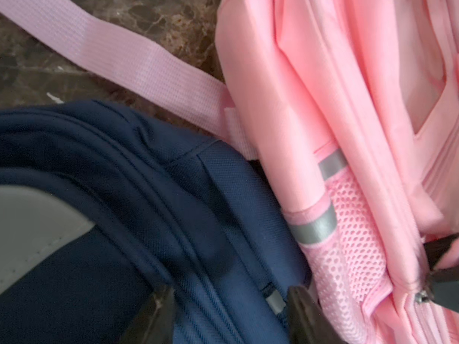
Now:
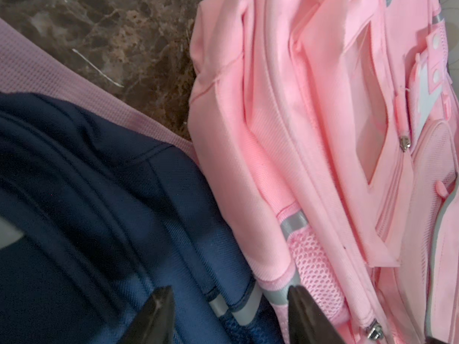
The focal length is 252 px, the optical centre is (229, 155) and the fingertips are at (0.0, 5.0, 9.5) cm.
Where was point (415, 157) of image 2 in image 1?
out of view
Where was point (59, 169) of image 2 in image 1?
[120, 167]
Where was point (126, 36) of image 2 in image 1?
[172, 40]
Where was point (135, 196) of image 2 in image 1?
[188, 191]
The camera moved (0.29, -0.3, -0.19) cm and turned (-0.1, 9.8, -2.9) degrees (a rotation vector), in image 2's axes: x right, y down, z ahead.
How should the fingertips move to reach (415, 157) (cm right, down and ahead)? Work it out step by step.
Same point in image 1: out of view, so can't triangulate
Depth ≈ 22.2 cm
Right of the camera = (x - centre x) · depth / focal length = (415 - 229) · 22.2 / 252 = 16.4 cm
Down from the camera = (y - centre y) · depth / focal length = (157 - 155) · 22.2 / 252 = 0.2 cm
From the fingertips = (right, down, depth) - fingertips = (16.4, 0.2, 22.2) - (0.0, 5.0, 9.5) = (16.4, -4.8, 12.7) cm
Between the fingers? no
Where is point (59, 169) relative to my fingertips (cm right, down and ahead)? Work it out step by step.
Same point in image 1: (120, 167)
Lens distortion: small
With the camera's turn undone = (120, 167) rotated by (0.1, -9.8, 2.9) degrees = (64, 160)
Disparity in y = 160 - 169 = -9 px, too small to triangulate
Depth ≈ 8.9 cm
Right of the camera = (x - centre x) · depth / focal length = (59 - 229) · 8.9 / 252 = -6.0 cm
Down from the camera = (y - centre y) · depth / focal length = (169 - 155) · 8.9 / 252 = 0.5 cm
From the fingertips = (right, down, depth) - fingertips = (-6.0, 0.5, 8.9) - (0.0, 5.0, 9.5) = (-6.0, -4.5, -0.6) cm
Between the fingers? no
